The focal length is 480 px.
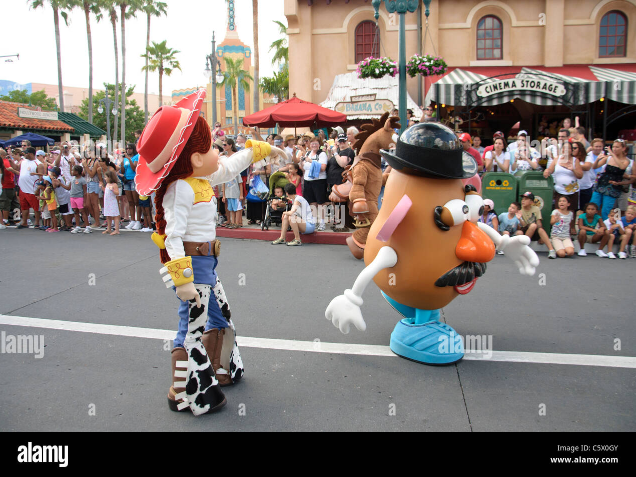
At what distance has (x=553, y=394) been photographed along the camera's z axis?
3.42 m

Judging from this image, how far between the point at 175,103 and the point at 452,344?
110 inches

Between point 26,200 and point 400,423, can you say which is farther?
point 26,200

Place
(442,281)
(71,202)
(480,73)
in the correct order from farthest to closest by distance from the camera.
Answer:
(480,73)
(71,202)
(442,281)

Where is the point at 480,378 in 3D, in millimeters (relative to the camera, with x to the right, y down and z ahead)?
(1231, 1064, 3674)

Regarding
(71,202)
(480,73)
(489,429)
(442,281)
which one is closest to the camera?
(489,429)

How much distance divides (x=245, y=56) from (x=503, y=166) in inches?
1798

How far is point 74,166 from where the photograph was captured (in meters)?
11.2

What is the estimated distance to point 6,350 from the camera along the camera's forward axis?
4.32 metres

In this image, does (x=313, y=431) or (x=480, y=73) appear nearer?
(x=313, y=431)

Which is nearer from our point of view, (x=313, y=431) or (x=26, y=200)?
(x=313, y=431)

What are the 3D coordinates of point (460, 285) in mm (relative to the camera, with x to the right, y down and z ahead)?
(1098, 364, 3741)

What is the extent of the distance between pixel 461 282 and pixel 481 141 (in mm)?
15005

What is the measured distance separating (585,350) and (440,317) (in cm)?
134

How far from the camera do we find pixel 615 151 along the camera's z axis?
8.41 meters

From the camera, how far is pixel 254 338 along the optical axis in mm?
4523

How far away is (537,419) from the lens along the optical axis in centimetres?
310

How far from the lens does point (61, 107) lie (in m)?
33.5

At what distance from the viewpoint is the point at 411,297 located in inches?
149

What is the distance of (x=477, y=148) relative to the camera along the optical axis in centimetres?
994

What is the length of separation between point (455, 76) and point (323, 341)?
40.2 feet

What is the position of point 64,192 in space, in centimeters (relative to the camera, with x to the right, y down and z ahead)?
(-582, -104, 1109)
